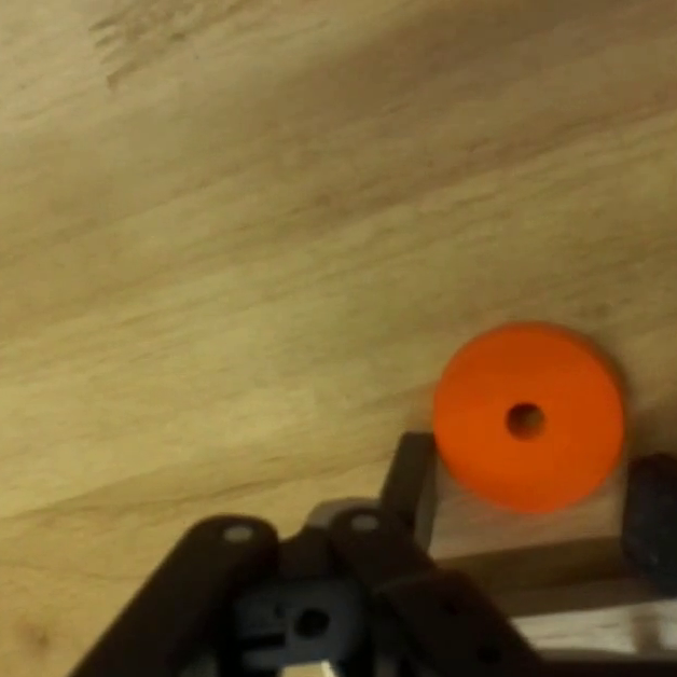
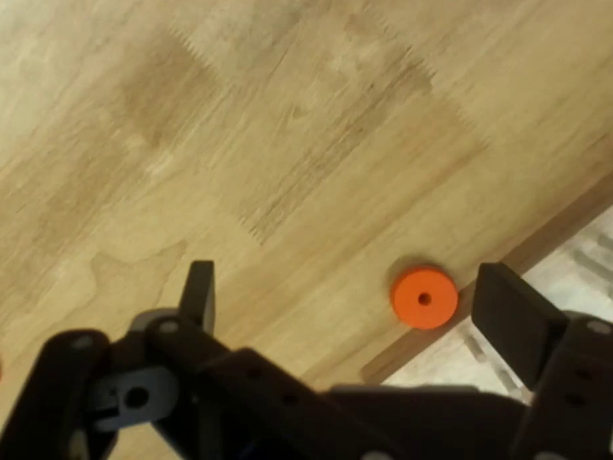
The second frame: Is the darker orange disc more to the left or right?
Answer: right
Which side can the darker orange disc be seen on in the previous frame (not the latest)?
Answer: right
